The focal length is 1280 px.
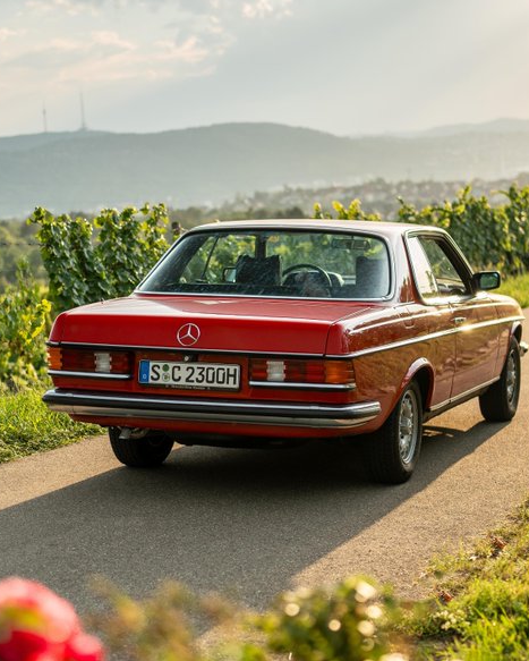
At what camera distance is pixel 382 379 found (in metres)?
7.54

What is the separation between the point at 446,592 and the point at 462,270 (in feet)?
14.8

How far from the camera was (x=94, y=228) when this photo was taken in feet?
50.6

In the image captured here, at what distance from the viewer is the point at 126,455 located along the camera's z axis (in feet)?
28.1

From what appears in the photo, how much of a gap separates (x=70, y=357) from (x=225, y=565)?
81.8 inches

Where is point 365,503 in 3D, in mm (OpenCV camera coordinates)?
(583, 1002, 7449)

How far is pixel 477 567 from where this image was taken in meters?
6.04

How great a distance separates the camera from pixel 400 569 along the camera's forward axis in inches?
238

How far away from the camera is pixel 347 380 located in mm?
7178

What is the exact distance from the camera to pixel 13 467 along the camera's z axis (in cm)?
880

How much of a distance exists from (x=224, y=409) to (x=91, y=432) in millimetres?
3101

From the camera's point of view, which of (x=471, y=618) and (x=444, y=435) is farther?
(x=444, y=435)

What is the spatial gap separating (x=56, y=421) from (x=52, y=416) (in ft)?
0.32

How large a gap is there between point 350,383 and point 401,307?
1.00 m

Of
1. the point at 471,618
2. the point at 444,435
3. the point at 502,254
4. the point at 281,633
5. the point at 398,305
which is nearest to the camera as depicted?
the point at 281,633

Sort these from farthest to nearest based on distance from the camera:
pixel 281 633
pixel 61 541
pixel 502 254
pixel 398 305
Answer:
pixel 502 254, pixel 398 305, pixel 61 541, pixel 281 633

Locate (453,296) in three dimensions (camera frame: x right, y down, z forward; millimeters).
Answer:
(1360, -245, 9234)

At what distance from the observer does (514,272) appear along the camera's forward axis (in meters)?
29.6

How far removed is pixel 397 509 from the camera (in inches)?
287

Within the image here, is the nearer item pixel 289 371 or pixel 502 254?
pixel 289 371

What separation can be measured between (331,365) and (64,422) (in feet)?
11.6

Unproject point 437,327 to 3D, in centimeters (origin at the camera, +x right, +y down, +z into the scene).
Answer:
(115, -2, 855)

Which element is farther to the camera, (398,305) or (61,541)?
(398,305)
